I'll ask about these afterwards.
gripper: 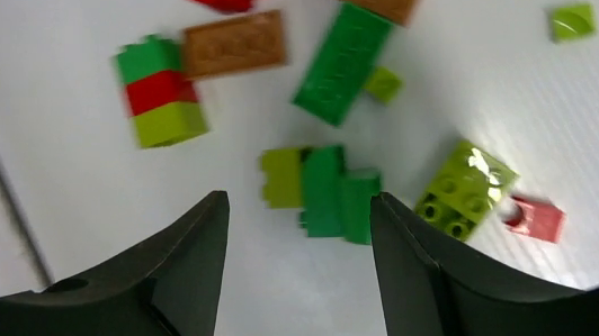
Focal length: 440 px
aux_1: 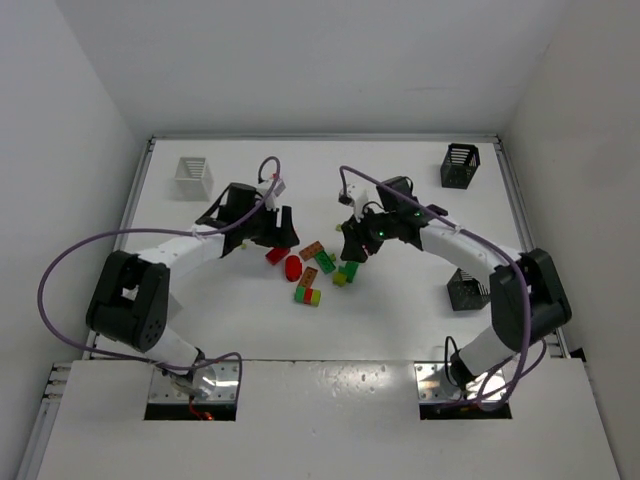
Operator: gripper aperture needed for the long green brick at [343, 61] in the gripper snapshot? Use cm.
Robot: 3.2 centimeters.
